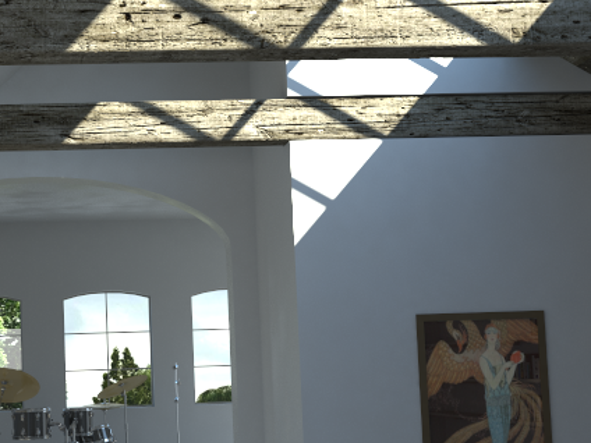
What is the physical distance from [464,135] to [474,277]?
818 mm

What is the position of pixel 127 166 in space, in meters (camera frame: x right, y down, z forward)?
(-1.11, -0.37, 8.13)

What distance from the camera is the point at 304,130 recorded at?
23.3 feet

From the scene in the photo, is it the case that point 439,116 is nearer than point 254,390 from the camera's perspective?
Yes

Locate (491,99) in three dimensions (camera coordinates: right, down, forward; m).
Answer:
(1.11, -0.70, 7.32)

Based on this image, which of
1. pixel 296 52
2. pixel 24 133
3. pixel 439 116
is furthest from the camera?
pixel 439 116

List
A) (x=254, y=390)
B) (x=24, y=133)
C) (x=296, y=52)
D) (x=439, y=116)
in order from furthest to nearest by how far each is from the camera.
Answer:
(x=254, y=390)
(x=439, y=116)
(x=24, y=133)
(x=296, y=52)

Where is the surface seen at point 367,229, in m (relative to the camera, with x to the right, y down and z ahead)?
(0.40, 0.04, 7.07)

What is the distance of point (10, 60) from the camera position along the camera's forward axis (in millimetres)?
4950

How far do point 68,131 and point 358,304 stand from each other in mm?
1889

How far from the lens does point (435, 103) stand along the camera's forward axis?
7258 mm

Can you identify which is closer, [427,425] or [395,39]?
[395,39]

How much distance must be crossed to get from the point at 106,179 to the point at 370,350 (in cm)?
223

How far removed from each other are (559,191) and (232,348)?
7.79 ft

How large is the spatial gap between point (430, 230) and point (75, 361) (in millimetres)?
6834

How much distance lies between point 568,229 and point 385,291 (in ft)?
3.69

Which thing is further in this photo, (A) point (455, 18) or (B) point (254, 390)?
(B) point (254, 390)

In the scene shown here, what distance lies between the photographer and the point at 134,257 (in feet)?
43.4

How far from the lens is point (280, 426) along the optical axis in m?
7.51

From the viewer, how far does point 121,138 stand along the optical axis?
6881 millimetres

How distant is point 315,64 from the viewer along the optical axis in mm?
7132

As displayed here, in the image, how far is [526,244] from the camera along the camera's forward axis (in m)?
7.24

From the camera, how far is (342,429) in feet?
22.6
